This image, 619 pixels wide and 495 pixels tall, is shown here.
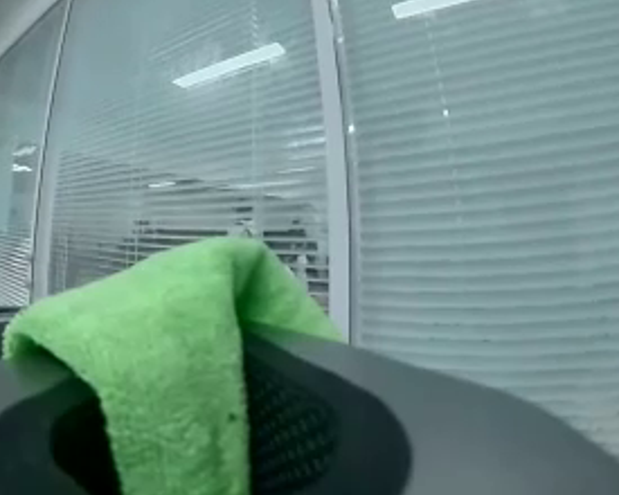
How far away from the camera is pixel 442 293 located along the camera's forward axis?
51.6cm

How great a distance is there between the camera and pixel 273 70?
0.598 m

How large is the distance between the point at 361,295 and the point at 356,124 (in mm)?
270

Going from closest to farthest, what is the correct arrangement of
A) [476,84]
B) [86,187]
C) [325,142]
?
[476,84] < [325,142] < [86,187]

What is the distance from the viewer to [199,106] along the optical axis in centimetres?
67.4

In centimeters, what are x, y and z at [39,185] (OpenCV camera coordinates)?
(-97.3, -18.1, 97.5)

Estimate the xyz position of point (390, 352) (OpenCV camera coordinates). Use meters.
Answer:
(0.125, 0.159, 0.548)

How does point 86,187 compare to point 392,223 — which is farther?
point 86,187

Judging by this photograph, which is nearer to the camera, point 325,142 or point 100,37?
point 325,142

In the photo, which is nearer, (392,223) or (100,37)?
(392,223)

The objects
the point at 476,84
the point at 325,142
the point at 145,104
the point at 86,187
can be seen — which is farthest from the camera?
the point at 86,187

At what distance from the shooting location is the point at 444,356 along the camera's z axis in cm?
51.8

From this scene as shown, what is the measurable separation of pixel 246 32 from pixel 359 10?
0.813 ft

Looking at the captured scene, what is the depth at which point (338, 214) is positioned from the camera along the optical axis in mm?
553

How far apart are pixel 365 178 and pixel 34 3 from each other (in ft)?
6.332

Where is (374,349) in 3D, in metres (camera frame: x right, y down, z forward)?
(0.102, 0.158, 0.556)

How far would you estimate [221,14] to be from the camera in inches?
25.20

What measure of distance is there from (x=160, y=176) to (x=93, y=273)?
371 mm

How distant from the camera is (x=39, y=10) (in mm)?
1033

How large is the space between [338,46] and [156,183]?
19.75 inches

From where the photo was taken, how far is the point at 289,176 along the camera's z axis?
0.596 meters

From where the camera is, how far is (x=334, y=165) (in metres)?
0.553

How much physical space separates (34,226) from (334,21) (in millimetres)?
1188
